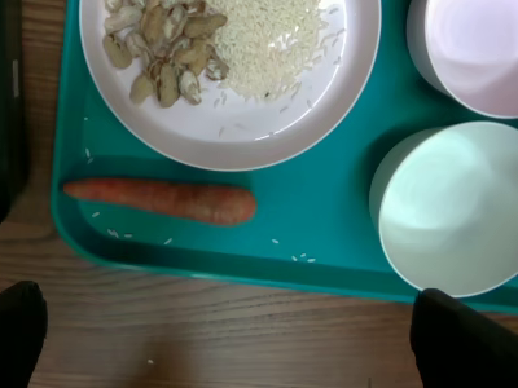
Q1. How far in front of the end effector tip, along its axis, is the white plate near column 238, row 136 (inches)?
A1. 7.7

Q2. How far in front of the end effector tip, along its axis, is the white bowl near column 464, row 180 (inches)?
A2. 7.9

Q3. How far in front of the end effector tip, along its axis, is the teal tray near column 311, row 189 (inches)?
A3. 7.6

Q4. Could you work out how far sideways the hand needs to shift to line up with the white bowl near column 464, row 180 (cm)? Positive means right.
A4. 17.4

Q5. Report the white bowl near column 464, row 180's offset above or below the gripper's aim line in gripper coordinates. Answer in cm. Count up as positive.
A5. -8.1

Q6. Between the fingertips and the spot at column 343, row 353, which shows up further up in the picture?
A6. the fingertips

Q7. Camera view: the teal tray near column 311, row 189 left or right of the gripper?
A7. right

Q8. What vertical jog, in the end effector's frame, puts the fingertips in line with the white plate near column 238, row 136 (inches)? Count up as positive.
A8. -1.7

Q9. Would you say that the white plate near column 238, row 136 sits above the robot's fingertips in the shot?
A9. yes

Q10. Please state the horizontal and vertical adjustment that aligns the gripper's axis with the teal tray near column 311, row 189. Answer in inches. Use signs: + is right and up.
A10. (2.3, -3.3)

